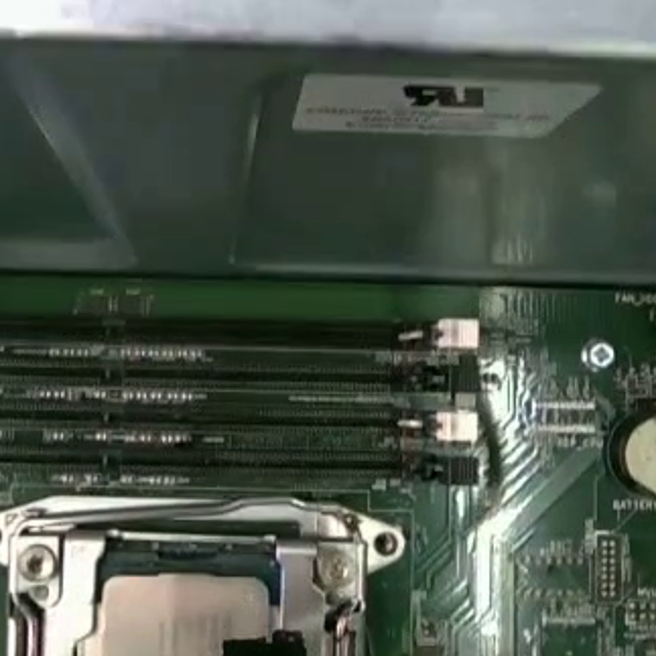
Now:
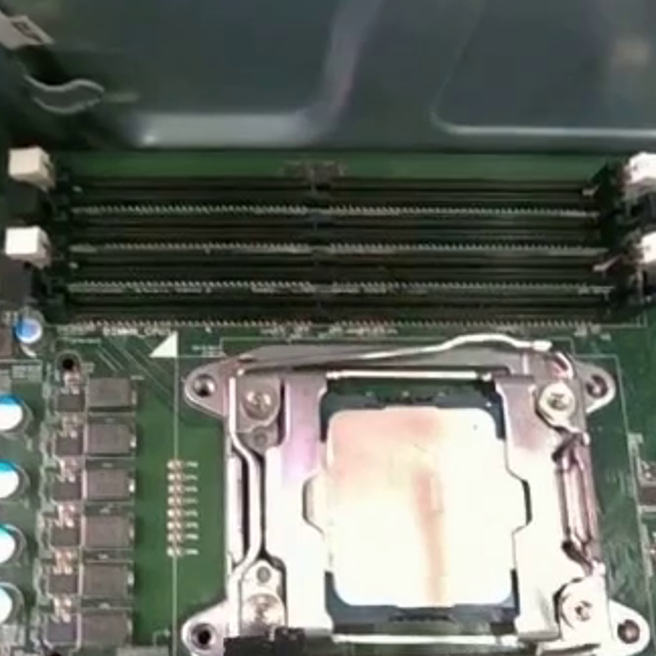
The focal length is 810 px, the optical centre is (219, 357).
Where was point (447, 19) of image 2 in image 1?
[206, 223]
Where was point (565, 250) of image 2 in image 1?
[368, 406]
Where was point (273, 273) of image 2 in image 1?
[62, 423]
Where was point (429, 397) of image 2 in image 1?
[213, 553]
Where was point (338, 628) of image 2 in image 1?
out of view
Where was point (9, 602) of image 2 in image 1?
out of view
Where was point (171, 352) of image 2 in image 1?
out of view
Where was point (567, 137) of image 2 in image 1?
[388, 274]
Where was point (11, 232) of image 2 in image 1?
out of view
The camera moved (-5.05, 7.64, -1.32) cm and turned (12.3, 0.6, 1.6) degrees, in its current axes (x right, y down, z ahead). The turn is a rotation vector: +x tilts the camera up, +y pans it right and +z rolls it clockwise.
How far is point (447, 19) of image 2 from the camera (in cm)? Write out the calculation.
Match in image 1: (206, 223)
Lens distortion: small
Without the rotation = (206, 223) rotated by (-12.3, -0.6, -1.6) degrees = (196, 399)
Shift in y = 399 − 19 = 380 px
Pixels from centre = 399 − 357 = 42 px
Depth = (focal length × move down − pixels from centre × move ahead) ÷ shift = (810 × 7.64 − 42 × (-1.32)) ÷ 380 = (6188.4 − (-55.44)) ÷ 380 = 6243.84 ÷ 380 = 16.4 cm
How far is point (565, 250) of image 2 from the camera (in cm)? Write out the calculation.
Match in image 1: (368, 406)
Lens distortion: small
Without the rotation = (368, 406) rotated by (-12.3, -0.6, -1.6) degrees = (368, 581)
Shift in y = 581 − 250 = 331 px
Pixels from centre = 581 − 357 = 224 px
Depth = (focal length × move down − pixels from centre × move ahead) ÷ shift = (810 × 7.64 − 224 × (-1.32)) ÷ 331 = (6188.4 − (-295.68)) ÷ 331 = 6484.08 ÷ 331 = 19.6 cm
